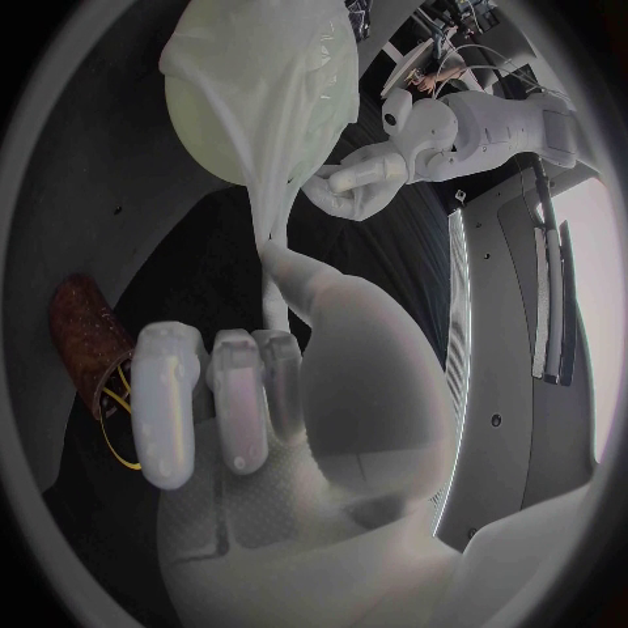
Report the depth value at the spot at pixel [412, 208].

Around 1.40 m

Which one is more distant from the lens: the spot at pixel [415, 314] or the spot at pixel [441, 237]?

The spot at pixel [441, 237]

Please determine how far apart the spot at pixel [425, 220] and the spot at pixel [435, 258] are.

Around 0.35 m

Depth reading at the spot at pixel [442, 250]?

Around 1.61 m

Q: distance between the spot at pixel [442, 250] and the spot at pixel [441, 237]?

Around 0.17 m

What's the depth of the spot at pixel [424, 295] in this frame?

Around 1.21 m

